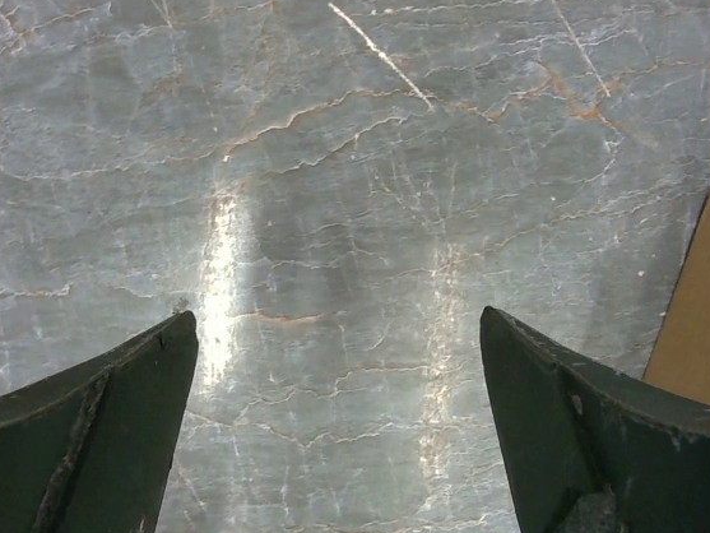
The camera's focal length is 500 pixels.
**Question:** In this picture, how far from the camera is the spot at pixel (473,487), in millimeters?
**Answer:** 271

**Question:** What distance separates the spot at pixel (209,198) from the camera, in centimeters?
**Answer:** 23.9

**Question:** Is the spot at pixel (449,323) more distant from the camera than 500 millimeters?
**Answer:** Nope.

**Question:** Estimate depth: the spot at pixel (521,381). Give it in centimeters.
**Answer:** 11.8

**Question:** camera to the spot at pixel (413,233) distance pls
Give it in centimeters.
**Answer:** 24.9

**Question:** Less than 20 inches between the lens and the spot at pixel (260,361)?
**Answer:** Yep.

